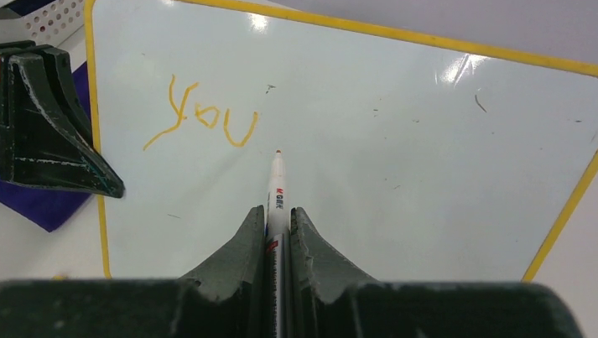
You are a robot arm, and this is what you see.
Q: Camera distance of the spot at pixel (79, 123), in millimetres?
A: 280
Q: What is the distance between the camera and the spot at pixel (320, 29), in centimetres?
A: 22.8
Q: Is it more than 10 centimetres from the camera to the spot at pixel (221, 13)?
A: Yep.
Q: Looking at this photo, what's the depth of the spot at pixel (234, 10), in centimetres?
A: 23.1
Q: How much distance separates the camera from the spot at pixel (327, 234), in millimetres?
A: 287
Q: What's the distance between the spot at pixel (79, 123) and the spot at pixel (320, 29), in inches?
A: 8.0
